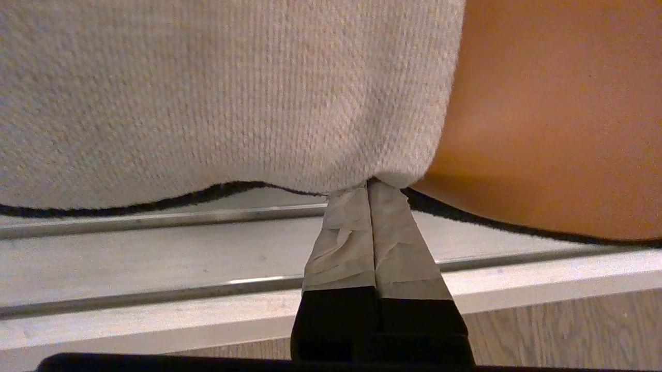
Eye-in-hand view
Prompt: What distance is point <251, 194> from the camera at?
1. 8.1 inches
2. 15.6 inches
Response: 1.

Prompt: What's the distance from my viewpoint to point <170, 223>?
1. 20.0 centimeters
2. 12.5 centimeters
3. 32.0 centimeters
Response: 1.

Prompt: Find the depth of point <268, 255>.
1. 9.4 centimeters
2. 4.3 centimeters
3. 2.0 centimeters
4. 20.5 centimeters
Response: 4.

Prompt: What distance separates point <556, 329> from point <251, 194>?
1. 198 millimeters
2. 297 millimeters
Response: 2.

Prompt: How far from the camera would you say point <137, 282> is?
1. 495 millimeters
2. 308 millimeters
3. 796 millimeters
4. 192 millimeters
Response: 4.

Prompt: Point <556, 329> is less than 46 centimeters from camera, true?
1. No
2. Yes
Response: 2.

